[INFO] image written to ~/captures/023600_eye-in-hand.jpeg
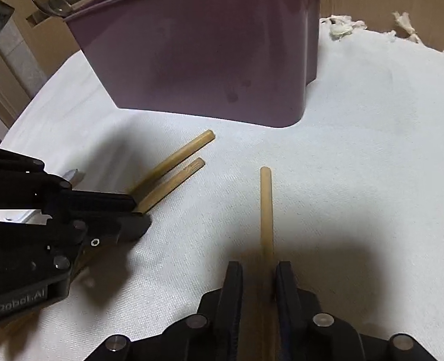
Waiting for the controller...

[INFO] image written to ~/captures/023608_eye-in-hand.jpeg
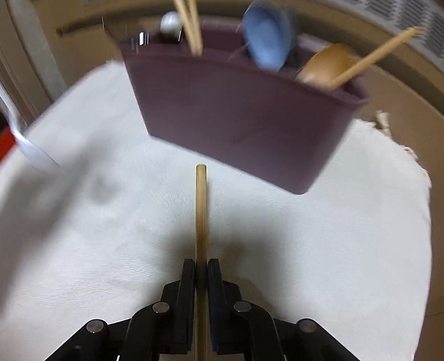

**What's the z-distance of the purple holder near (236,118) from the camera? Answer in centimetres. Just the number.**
16.6

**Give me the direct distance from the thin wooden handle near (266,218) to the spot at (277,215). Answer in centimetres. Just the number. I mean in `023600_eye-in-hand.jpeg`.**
0.6

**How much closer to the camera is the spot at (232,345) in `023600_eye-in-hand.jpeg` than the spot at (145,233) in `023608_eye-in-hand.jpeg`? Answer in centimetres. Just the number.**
9.3

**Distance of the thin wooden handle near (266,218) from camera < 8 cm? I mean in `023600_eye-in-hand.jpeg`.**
no

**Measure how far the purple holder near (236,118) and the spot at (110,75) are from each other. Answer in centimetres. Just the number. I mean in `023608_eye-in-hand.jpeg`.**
30.1

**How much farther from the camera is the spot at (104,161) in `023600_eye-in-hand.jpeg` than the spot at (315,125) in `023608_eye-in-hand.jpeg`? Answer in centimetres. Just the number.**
5.9

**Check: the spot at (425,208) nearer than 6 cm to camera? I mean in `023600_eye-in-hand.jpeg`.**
no

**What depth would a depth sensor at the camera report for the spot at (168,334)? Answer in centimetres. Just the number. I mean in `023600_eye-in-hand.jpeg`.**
7.2

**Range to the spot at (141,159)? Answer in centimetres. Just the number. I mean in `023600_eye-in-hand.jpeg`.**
18.7

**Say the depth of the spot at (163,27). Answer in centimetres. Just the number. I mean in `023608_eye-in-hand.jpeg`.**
16.8

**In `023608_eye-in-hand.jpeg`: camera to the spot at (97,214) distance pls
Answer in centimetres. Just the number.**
17.0

